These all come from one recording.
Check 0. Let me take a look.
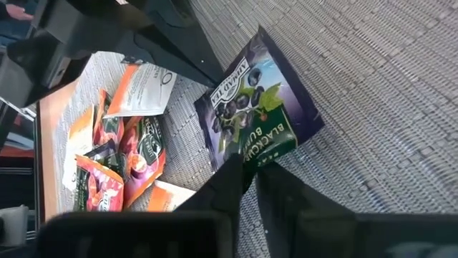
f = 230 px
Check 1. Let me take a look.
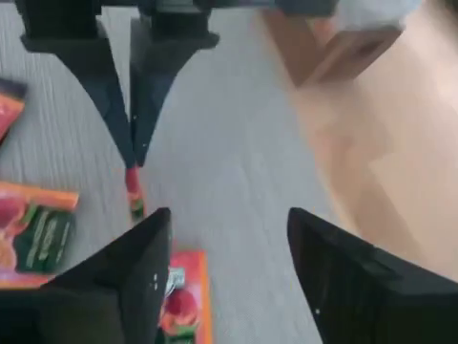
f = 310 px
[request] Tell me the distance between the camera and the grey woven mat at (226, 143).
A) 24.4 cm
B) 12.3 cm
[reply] A
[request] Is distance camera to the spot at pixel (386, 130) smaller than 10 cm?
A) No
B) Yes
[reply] A
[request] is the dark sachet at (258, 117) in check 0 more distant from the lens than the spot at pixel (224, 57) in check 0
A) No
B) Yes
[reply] A
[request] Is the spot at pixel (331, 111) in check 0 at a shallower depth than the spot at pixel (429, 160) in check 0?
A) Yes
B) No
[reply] B
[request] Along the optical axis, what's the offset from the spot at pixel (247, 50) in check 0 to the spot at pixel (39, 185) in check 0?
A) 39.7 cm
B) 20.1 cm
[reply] B
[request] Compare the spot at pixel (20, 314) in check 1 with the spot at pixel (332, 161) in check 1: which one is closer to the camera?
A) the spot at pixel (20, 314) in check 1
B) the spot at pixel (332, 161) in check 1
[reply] A
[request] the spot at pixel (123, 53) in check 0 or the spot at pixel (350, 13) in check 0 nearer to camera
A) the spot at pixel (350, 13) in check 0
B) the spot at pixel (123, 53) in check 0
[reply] A
